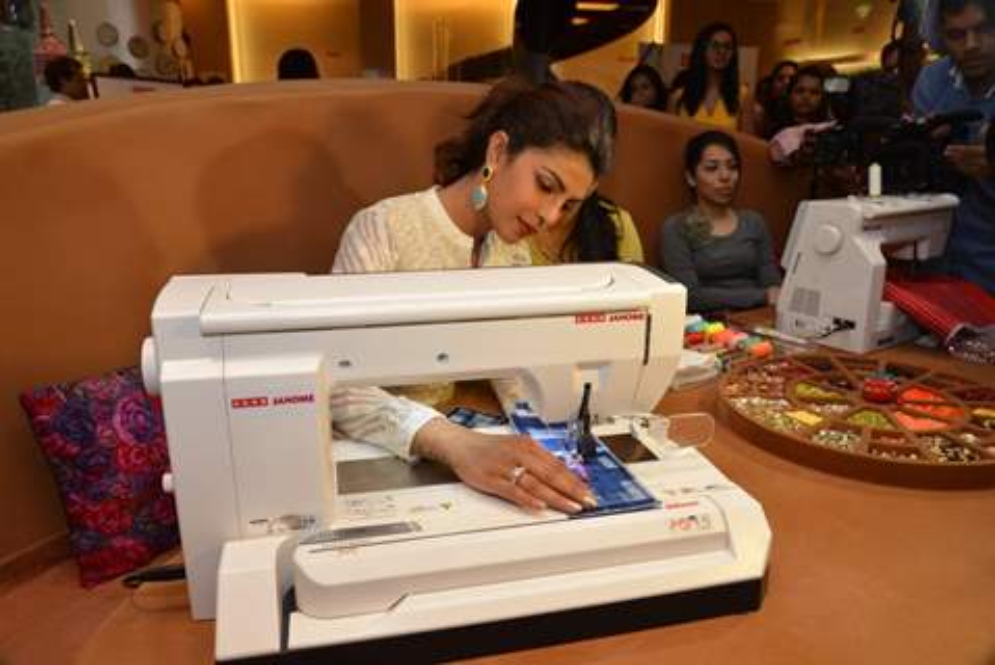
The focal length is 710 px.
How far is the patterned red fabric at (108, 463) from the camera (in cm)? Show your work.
Endpoints: (79, 379), (143, 566)
True size ≈ 25.9 cm
Size in the image = sqrt((143 - 79)^2 + (566 - 379)^2) = 198 px
Depth = focal length * true size / size in the image = 710 * 25.9 / 198 = 92.9 cm
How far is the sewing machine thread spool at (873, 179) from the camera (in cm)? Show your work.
Endpoints: (874, 162), (874, 197)
True size ≈ 8.2 cm
Size in the image = 197 - 162 = 35 px
Depth = focal length * true size / size in the image = 710 * 8.2 / 35 = 166.3 cm
